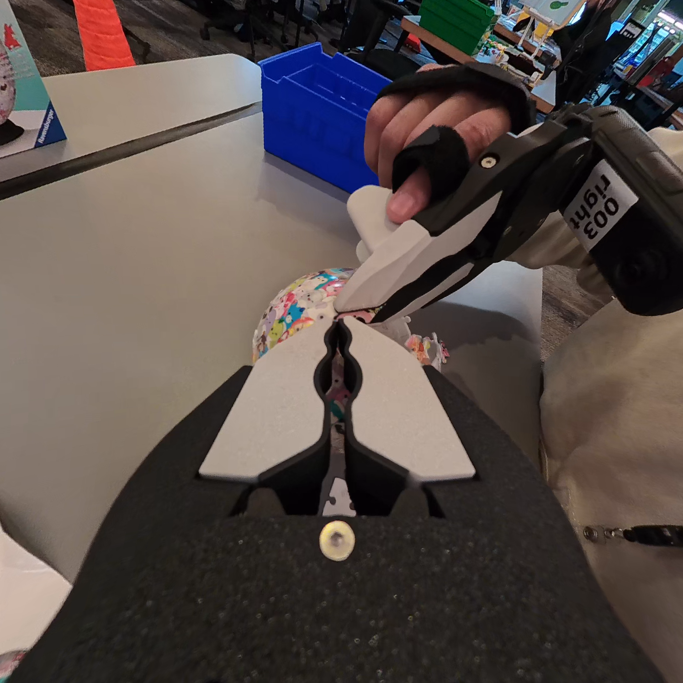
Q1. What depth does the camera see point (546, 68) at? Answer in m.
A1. 1.474 m

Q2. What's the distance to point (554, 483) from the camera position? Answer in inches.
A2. 10.8 in

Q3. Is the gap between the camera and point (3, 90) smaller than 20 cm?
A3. no

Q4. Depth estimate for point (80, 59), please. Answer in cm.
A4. 158.9 cm

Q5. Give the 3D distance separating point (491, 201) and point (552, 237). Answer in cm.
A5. 22.3 cm

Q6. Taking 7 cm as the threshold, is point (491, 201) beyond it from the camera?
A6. yes

